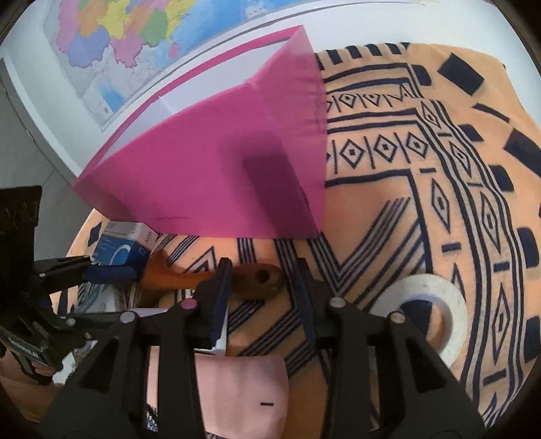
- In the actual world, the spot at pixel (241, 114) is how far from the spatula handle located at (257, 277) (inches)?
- 3.5 in.
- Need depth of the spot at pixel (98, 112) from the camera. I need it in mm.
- 491 mm.
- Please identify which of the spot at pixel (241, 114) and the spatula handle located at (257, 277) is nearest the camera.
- The spot at pixel (241, 114).
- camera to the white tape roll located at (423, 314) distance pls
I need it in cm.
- 7.4 cm.
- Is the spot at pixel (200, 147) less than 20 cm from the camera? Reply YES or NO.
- YES.
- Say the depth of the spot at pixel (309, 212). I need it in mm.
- 113 mm.
